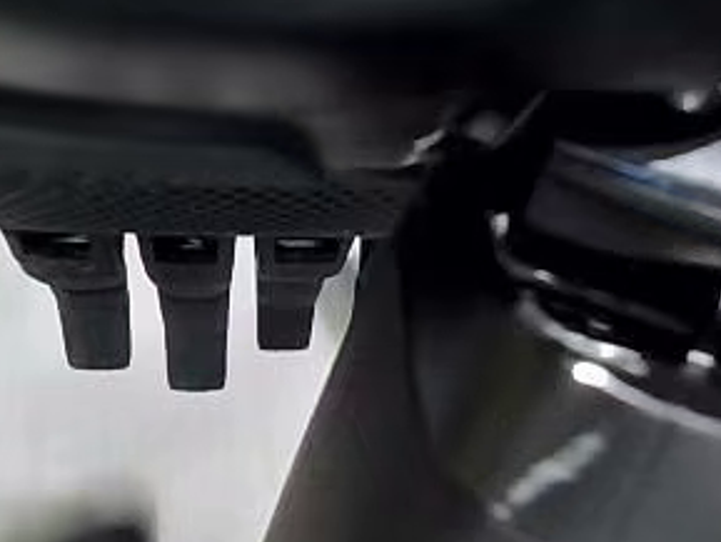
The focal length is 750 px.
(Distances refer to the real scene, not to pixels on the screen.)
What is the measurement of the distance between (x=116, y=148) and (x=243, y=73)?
0.01 meters

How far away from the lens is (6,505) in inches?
20.58

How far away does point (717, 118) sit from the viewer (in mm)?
63

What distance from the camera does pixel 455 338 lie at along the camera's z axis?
0.199ft

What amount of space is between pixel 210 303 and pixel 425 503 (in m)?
0.10

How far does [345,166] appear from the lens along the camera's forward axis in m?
0.07

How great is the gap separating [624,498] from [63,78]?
0.05 meters

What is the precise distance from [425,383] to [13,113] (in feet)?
0.13

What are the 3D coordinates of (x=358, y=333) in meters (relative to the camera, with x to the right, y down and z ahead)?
(0.000, 0.006, 0.071)

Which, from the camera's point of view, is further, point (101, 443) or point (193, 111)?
point (101, 443)

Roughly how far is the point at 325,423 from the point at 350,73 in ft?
0.11

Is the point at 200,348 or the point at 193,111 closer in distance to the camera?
the point at 193,111

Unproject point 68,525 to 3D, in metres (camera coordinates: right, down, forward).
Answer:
(-0.213, 0.186, 0.529)

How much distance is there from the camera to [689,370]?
2.29 inches

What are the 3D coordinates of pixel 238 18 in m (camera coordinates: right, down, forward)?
(-0.009, -0.017, 0.054)

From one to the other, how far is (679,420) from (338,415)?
0.03m

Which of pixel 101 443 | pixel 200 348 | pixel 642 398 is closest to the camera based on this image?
pixel 642 398

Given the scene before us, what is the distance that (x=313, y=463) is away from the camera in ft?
0.24

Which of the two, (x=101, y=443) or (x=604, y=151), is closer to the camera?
(x=604, y=151)

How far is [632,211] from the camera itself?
2.45 inches

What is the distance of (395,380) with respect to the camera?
0.06 metres

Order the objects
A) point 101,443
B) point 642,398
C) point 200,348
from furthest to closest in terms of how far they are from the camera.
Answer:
point 101,443
point 200,348
point 642,398

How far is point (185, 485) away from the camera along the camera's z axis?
56.9 cm
